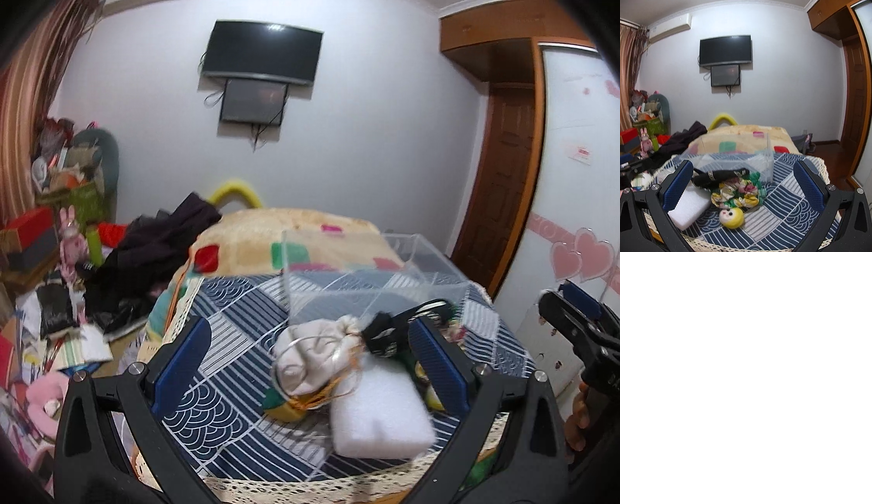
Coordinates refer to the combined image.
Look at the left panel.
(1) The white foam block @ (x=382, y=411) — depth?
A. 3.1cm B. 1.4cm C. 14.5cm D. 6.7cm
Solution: C. 14.5cm
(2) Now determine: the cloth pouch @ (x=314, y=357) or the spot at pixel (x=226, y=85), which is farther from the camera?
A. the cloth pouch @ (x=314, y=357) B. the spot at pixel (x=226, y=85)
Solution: B. the spot at pixel (x=226, y=85)
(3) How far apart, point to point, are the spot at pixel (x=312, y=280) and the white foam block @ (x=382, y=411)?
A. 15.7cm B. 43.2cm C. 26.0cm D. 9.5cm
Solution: C. 26.0cm
